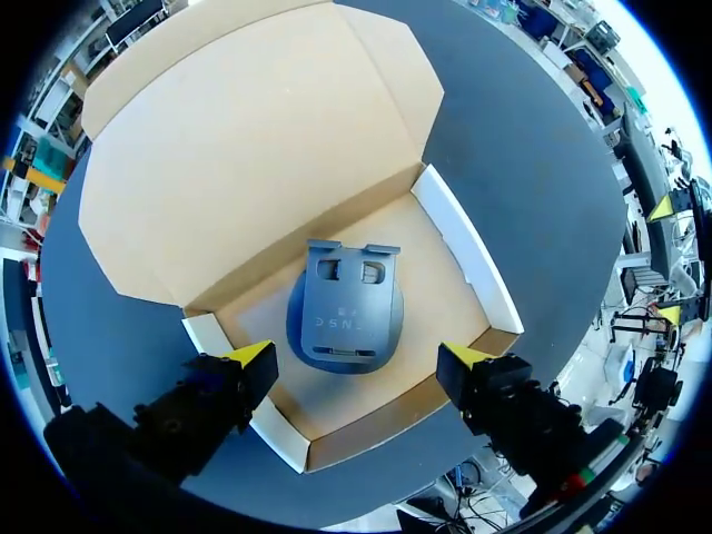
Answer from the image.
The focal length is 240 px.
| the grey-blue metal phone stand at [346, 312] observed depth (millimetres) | 143 |
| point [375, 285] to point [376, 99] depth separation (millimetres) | 35 |
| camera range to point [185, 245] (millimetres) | 104 |
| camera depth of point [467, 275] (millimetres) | 170 |
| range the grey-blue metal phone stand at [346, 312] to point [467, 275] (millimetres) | 99 |
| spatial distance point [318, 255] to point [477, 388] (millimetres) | 115 |
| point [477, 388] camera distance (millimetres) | 63 |
